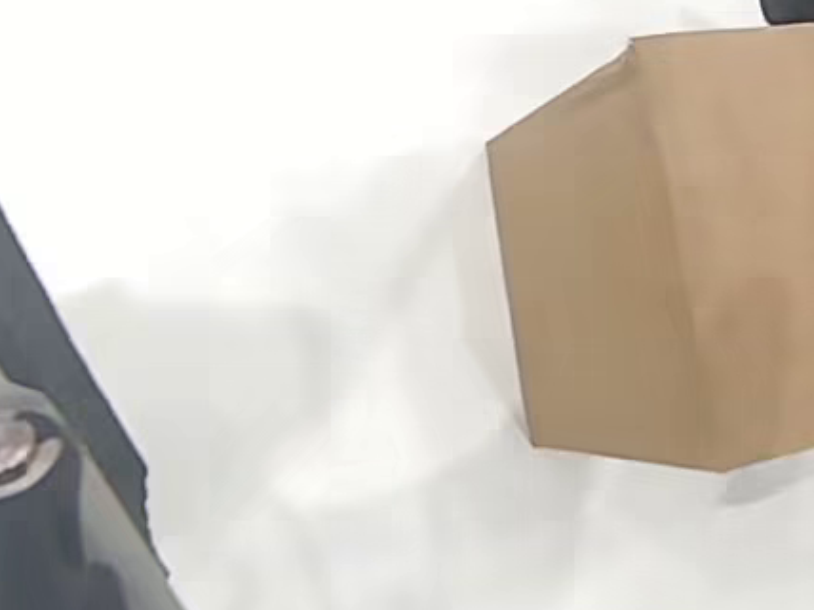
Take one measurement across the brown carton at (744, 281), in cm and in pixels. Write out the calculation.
Physical size: about 7.8 cm
Endpoints: (707, 32), (771, 457)
Size in the image = sqrt((771 - 707)^2 + (457 - 32)^2) = 430 px
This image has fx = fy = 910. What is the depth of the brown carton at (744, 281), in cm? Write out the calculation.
Distance = focal length * physical size / size in the image = 910 * 7.8 / 430 = 16.5 cm
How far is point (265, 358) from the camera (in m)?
0.21
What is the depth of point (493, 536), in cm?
22.3
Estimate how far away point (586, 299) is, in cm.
19.6
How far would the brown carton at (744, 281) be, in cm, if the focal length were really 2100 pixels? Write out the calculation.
Distance = focal length * physical size / size in the image = 2100 * 7.8 / 430 = 38.1 cm
